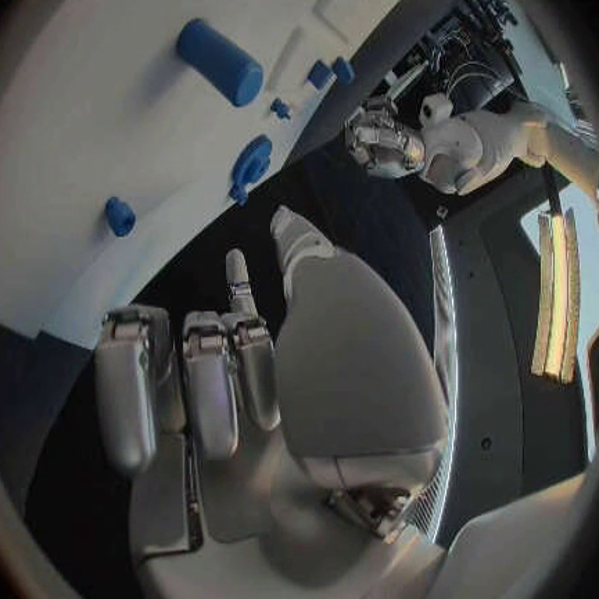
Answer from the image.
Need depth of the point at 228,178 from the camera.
Depth: 186 millimeters.

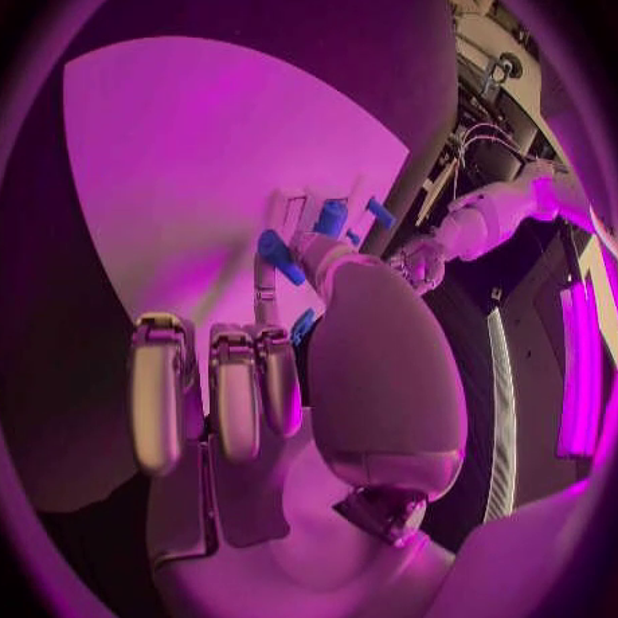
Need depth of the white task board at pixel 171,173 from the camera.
Depth: 60 millimeters.

